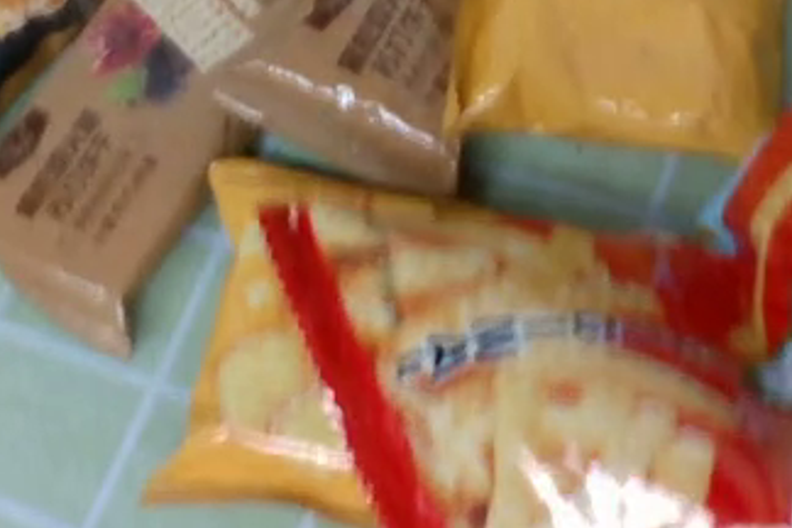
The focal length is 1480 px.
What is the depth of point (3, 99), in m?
0.377
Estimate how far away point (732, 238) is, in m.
0.318
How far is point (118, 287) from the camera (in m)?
0.346
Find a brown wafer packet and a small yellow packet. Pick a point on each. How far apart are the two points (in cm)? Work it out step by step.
Brown wafer packet: at (91, 189), depth ≈ 35.7 cm
Small yellow packet: at (617, 30), depth ≈ 34.2 cm
Gap in the image plane ≈ 12.8 cm
Depth gap = 35.7 − 34.2 = 1.5 cm
Distance = √(gap in the image plane² + depth gap²) = √(12.8² + 1.5²) = 12.9 cm
